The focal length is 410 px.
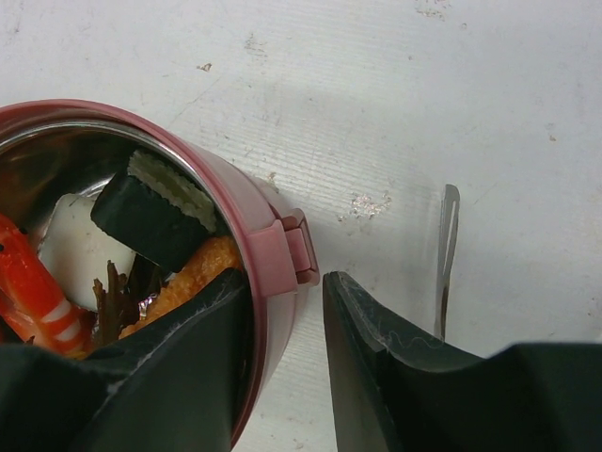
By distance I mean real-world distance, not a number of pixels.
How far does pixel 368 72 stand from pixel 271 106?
7.0cm

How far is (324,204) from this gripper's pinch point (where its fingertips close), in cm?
13.8

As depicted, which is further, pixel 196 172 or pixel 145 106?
pixel 145 106

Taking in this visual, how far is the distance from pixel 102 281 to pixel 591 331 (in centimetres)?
28.4

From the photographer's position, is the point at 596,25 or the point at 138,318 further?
the point at 596,25

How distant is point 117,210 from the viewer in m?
0.139

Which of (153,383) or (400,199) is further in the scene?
(400,199)

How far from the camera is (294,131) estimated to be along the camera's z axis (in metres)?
0.284

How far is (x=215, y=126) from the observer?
0.292 meters

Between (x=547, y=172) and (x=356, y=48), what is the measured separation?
0.149m

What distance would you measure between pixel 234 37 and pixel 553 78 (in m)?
0.214

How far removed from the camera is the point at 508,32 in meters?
0.264

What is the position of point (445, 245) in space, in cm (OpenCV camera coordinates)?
(9.5, 1.3, 27.1)

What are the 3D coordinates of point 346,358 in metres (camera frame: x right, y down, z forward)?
(0.011, 0.031, 0.096)

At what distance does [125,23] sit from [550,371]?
348mm

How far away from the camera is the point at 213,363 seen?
0.090 m

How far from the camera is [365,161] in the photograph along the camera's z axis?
278mm

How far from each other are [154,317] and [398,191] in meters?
0.182

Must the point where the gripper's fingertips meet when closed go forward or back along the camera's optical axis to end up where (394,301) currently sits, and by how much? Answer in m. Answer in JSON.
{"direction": "forward", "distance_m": 0.127}

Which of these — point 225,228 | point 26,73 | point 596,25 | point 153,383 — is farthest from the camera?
point 26,73

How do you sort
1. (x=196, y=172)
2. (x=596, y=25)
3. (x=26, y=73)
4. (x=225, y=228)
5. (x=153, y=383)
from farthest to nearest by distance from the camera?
(x=26, y=73) → (x=596, y=25) → (x=225, y=228) → (x=196, y=172) → (x=153, y=383)

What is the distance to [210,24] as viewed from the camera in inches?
11.47

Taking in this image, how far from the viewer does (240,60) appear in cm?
28.9

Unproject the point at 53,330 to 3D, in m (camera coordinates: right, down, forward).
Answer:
(-0.098, 0.041, 0.158)

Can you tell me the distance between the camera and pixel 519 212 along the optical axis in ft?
0.869

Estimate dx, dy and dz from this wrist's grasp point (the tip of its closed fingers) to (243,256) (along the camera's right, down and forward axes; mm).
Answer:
(-11, -9, -30)

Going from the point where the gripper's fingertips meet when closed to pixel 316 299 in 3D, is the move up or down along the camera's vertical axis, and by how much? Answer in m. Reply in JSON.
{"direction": "down", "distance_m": 0.033}
